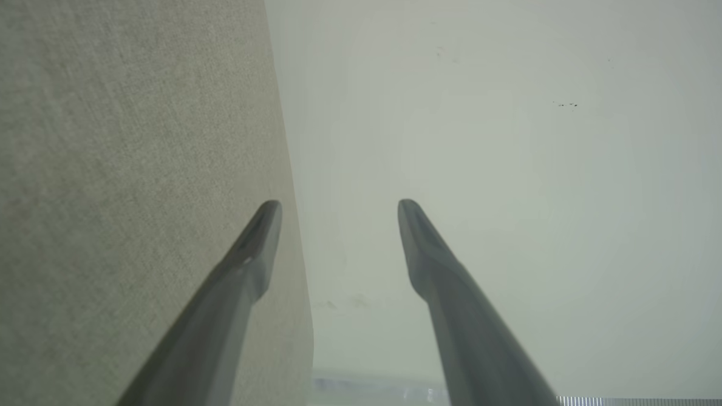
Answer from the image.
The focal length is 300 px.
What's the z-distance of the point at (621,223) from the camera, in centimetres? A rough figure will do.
Around 71 cm.
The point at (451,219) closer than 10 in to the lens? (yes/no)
No.
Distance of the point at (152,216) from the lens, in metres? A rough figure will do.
Estimated at 0.16 m.
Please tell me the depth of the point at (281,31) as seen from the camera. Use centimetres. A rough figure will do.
The depth is 52 cm.
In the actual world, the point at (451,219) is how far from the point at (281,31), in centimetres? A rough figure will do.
About 56 cm.
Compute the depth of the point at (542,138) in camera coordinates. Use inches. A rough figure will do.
The point at (542,138) sits about 24 in away.
